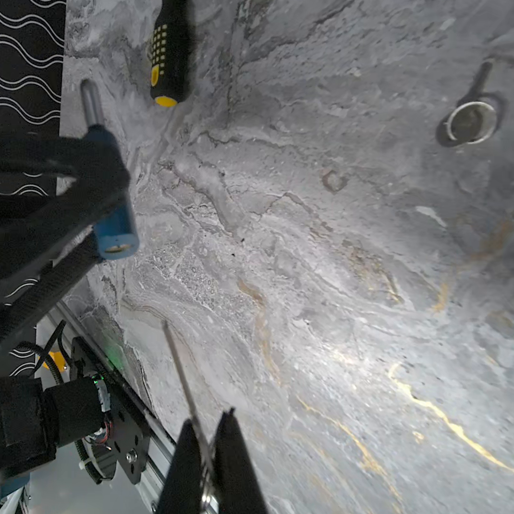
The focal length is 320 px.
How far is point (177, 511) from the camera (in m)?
0.062
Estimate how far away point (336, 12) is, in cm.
17.7
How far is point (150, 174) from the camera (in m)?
0.321
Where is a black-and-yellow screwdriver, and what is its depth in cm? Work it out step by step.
Pixel: (169, 46)
Endpoints: (151, 38), (190, 39)
Apparent span = √((190 − 151)² + (39 − 38)²) = 39 px
Actual span ≈ 3.1 cm
Depth = focal length × actual span ÷ apparent span = 320 × 3.1 ÷ 39 = 25.4 cm
